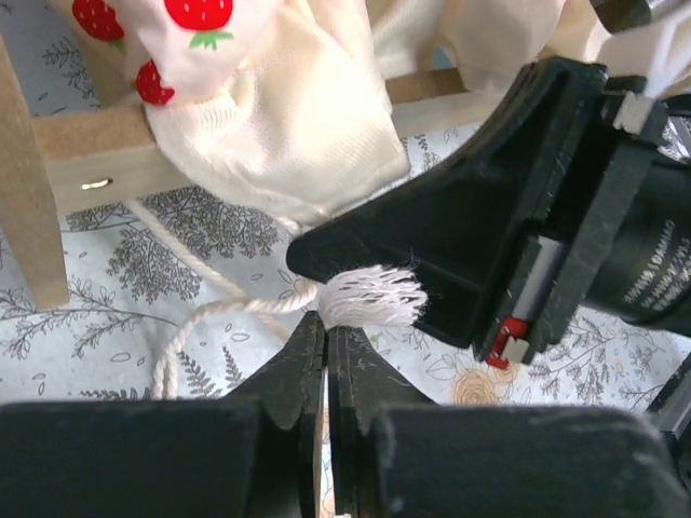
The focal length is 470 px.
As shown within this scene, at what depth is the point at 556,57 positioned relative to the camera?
13.6 centimetres

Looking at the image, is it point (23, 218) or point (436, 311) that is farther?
point (436, 311)

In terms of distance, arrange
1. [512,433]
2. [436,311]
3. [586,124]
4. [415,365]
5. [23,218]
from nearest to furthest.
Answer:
[512,433] < [23,218] < [586,124] < [436,311] < [415,365]

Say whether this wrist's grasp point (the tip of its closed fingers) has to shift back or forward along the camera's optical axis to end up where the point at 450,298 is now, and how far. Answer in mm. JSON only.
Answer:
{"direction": "forward", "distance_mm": 19}

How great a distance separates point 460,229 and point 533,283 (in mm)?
32

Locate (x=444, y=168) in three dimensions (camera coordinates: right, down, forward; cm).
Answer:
(3.4, -3.1, 16.3)

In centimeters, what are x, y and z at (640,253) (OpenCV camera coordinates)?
(9.2, -0.2, 14.5)

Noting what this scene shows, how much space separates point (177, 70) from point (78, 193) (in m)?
0.058

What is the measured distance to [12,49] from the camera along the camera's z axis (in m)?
0.233

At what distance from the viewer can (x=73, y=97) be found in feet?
0.791

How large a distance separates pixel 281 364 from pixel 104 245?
174mm

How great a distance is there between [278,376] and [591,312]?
1.278ft

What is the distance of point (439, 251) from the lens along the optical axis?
16.9 cm

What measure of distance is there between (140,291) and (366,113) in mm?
153

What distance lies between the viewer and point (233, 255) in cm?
26.1

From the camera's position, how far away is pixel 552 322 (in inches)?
5.80

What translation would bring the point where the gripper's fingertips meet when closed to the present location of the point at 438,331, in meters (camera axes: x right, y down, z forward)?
(0.038, 0.006, 0.021)

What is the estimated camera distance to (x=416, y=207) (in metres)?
0.167

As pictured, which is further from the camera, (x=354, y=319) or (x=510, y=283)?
(x=510, y=283)

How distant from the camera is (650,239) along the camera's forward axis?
0.144 metres

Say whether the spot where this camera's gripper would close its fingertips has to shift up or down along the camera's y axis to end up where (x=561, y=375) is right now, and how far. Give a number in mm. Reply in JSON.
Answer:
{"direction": "down", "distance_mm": 71}

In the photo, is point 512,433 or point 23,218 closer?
point 512,433

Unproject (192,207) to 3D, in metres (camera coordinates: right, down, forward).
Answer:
(-0.085, -0.028, 0.257)

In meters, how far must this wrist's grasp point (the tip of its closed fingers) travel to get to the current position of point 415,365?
0.167

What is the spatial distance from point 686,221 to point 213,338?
209 millimetres

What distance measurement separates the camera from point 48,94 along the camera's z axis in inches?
9.26

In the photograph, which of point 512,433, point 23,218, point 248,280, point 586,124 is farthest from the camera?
point 248,280
